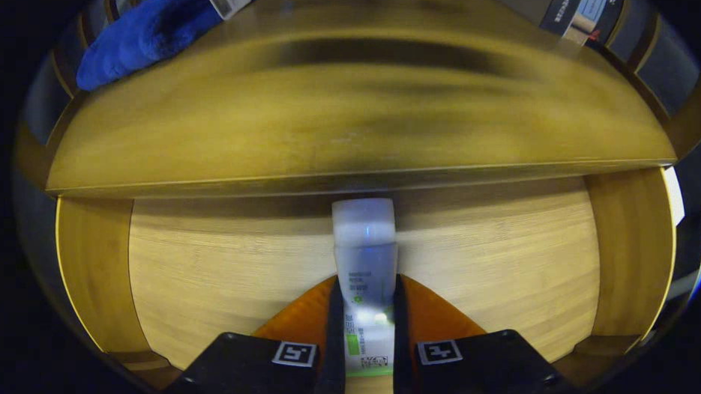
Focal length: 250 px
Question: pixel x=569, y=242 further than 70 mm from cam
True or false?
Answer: true

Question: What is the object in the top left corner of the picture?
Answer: Something blue and fuzzy, like a cloth

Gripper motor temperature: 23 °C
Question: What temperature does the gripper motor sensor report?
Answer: The gripper motor temperature is 23 °C.

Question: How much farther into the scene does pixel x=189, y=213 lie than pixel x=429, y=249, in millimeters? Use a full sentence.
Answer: Behind pixel x=429, y=249, at a greater camera distance, sits pixel x=189, y=213, by 24 mm.

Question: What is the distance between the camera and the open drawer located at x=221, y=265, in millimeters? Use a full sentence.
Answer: The open drawer located at x=221, y=265 appears at a camera distance of 167 mm.

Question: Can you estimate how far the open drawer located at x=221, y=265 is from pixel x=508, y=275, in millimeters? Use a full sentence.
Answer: The 3D distance between pixel x=508, y=275 and the open drawer located at x=221, y=265 comes to 221 mm.

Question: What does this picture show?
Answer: A gripper with black and orange fingers holds a white tube with a green-marked label over a wooden compartment that looks like an open drawer.

